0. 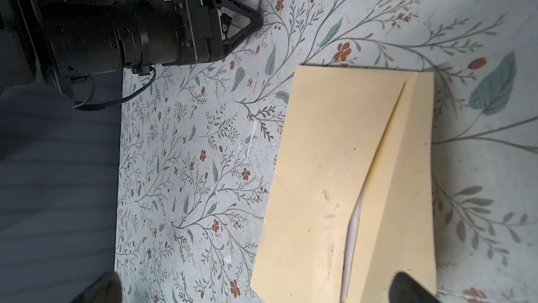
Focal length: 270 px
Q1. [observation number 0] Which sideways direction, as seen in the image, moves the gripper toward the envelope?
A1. right

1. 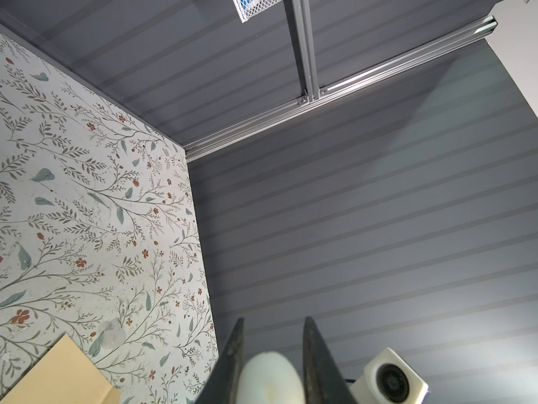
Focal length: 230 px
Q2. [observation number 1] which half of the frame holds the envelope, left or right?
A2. left

